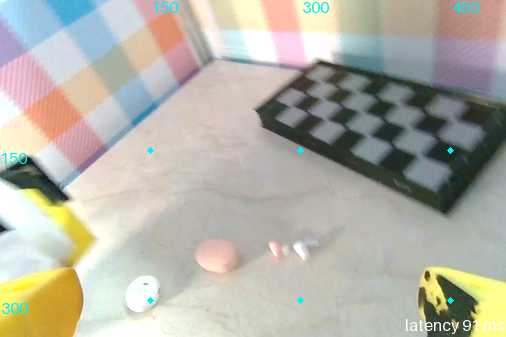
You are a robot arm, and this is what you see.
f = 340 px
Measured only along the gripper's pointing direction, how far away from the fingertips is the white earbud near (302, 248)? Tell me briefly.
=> 10.6 in.
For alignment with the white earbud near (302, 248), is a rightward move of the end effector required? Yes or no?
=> yes
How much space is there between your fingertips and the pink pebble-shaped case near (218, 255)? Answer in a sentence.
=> The gap is 14.7 in.
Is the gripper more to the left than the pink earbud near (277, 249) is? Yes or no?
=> yes
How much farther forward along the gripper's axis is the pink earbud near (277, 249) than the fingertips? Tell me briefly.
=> Approx. 11.0 in.
